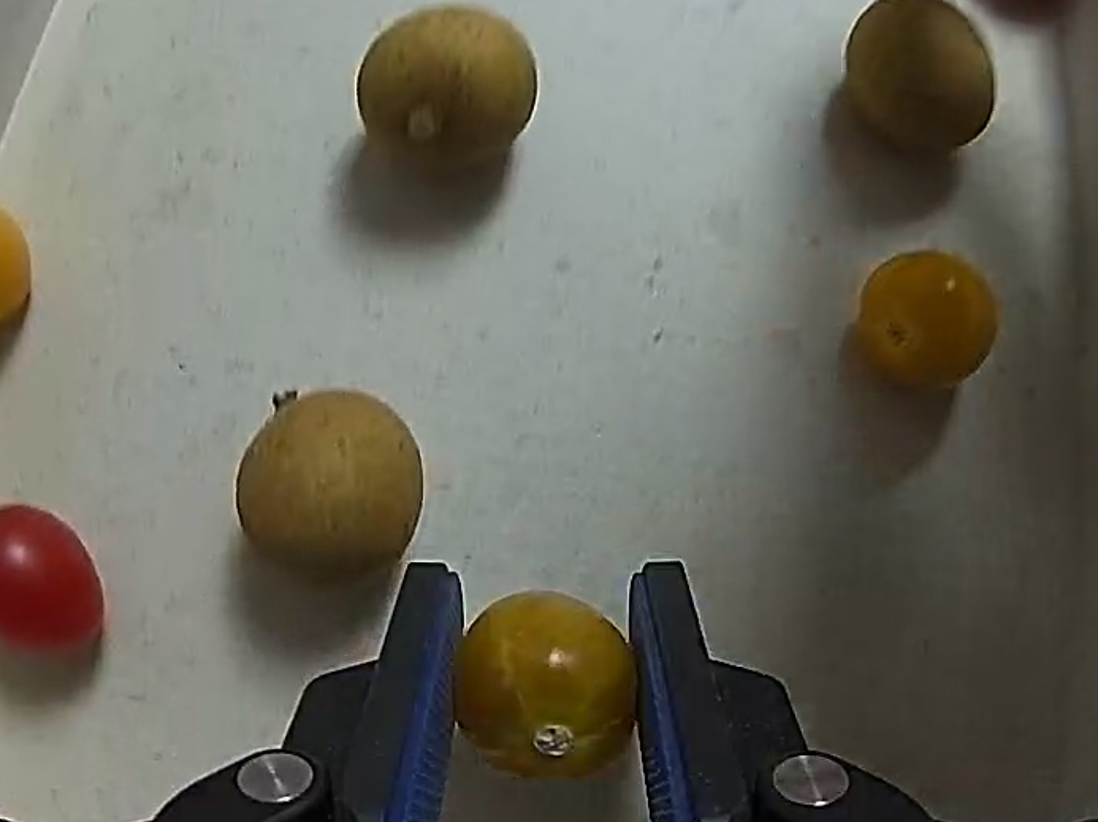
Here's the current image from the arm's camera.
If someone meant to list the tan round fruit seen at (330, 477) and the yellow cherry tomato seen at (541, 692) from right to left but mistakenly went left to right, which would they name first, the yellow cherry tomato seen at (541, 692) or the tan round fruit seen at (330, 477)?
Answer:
the tan round fruit
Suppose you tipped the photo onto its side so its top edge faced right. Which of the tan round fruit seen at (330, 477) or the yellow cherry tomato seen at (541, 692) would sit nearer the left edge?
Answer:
the yellow cherry tomato
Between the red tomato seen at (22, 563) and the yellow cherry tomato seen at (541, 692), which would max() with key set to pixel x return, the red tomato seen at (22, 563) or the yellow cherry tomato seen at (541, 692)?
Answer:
the yellow cherry tomato
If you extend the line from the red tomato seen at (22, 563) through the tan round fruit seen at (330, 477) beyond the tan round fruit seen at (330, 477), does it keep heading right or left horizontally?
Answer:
right
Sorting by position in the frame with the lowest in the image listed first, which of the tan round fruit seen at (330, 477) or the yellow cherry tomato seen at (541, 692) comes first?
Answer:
the yellow cherry tomato
